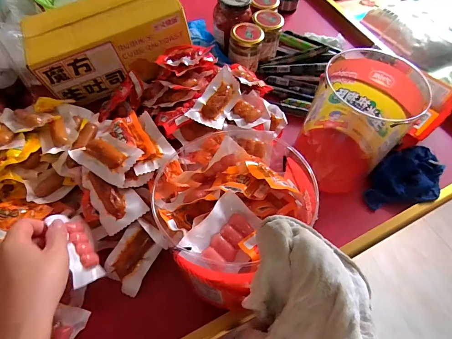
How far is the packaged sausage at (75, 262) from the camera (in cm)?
36.9
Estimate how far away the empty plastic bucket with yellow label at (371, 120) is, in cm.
46.9
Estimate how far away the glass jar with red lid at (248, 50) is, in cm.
59.4
